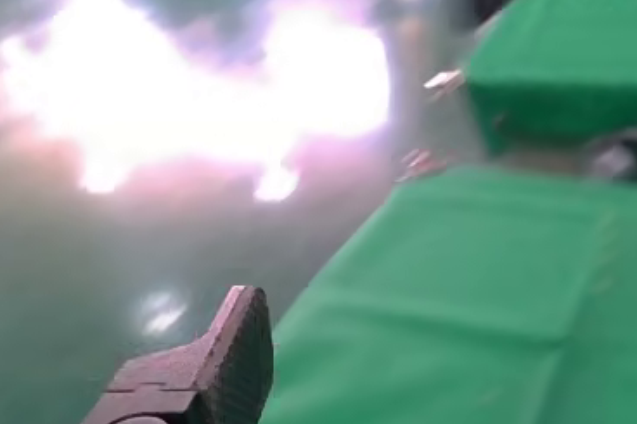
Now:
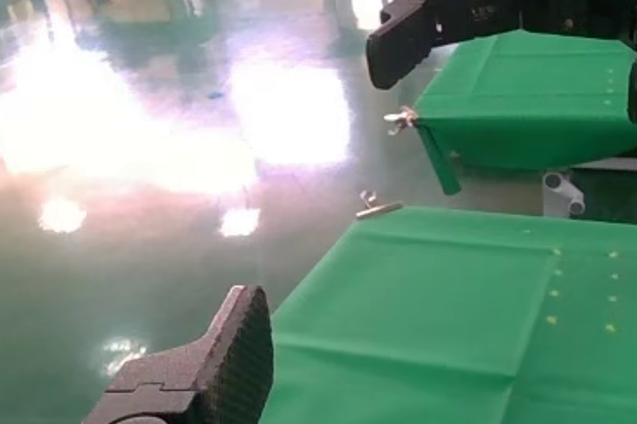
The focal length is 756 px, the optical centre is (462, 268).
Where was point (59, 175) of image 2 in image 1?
[104, 133]
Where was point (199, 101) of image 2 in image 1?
[240, 63]
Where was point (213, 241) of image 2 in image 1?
[255, 201]
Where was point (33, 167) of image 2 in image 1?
[78, 124]
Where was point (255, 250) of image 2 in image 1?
[297, 210]
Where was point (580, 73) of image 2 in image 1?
[631, 38]
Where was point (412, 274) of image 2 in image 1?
[459, 235]
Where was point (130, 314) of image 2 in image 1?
[173, 270]
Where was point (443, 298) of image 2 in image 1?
[490, 260]
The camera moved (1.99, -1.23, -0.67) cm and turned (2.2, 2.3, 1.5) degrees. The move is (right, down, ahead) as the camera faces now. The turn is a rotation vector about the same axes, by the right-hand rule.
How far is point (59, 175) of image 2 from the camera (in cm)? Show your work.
Match in image 1: (104, 133)
Lens distortion: small
Without the rotation = (104, 133) rotated by (-2.2, -2.3, -1.5) degrees = (65, 170)
Disparity in x = 65 - 59 = 6 px, too small to triangulate
Depth: about 244.2 cm
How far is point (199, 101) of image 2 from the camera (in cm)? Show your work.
Match in image 1: (240, 63)
Lens distortion: small
Without the rotation = (240, 63) rotated by (-2.2, -2.3, -1.5) degrees = (204, 98)
Disparity in x = 204 - 199 = 5 px, too small to triangulate
Depth: about 296.4 cm
